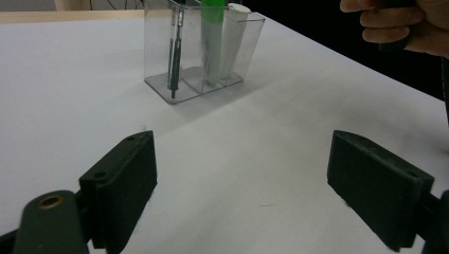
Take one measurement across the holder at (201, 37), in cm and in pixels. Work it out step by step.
Real span ≈ 13.2 cm
Edge pixels: (144, 51), (253, 51)
Span in pixels = 253 - 144 = 109 px
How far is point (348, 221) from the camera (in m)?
0.190
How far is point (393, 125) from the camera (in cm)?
33.8
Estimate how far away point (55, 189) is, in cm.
15.3
